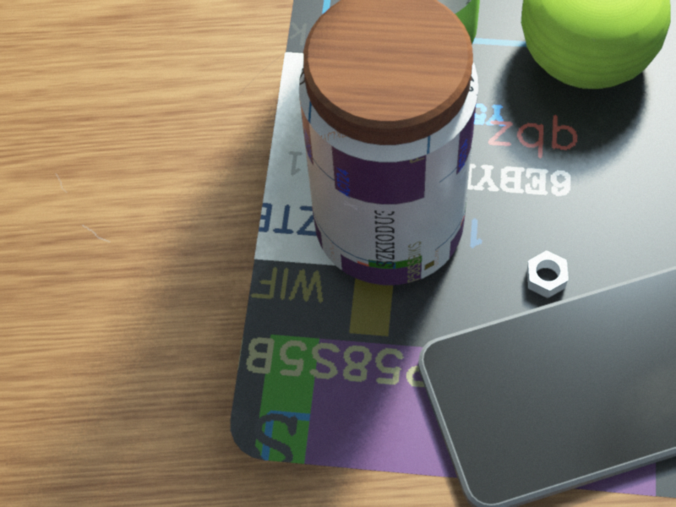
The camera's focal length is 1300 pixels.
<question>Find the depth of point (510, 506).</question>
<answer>20.3 inches</answer>
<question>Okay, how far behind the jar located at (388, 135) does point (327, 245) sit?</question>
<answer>3.9 inches</answer>
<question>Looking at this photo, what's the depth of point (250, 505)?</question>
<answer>20.7 inches</answer>
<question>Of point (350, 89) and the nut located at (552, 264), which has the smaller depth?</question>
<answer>Point (350, 89)</answer>
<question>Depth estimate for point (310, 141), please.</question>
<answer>19.2 inches</answer>
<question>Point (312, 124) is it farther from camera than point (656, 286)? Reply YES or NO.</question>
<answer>NO</answer>
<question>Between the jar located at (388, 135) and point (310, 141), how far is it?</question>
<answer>1.7 inches</answer>
